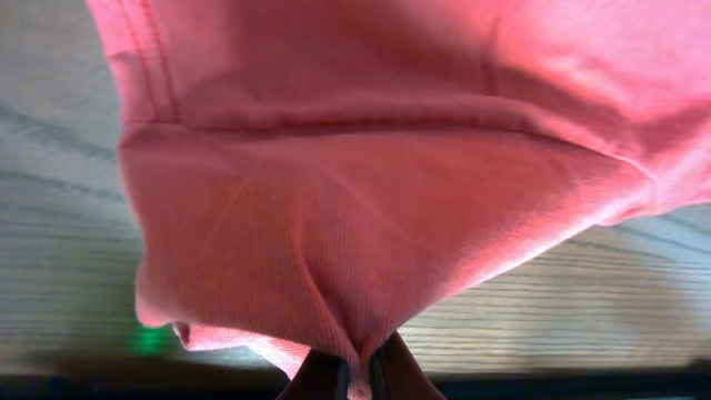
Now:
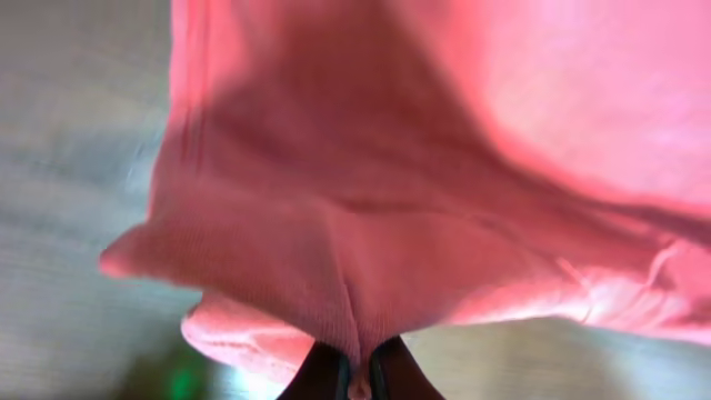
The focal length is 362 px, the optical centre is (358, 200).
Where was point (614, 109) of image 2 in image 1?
out of view
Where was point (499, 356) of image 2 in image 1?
[539, 274]
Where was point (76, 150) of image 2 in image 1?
out of view
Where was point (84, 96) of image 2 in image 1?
out of view
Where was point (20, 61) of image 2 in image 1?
out of view
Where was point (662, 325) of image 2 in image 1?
out of view
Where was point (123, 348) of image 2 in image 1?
[40, 308]
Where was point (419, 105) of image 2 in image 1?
out of view
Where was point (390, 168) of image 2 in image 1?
out of view
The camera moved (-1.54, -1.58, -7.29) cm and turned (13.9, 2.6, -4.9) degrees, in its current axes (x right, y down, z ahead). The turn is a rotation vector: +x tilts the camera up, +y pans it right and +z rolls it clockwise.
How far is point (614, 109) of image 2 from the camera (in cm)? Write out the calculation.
In image 1: out of view, so can't triangulate
Depth by eye ≈ 21.0 cm
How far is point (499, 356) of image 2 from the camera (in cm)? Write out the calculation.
In image 1: (539, 274)
Lens distortion: small
With the camera's turn undone = (539, 274) rotated by (-13.9, -2.6, 4.9) degrees = (523, 386)
Shift in y = 386 - 356 = 30 px
Pixels from centre = 386 - 200 = 186 px
Depth = (focal length * move down - pixels from centre * move ahead) / shift = (362 * (-1.58) - 186 * (-7.29)) / 30 = (-571.96 - (-1355.94)) / 30 = 783.98 / 30 = 26.1 cm
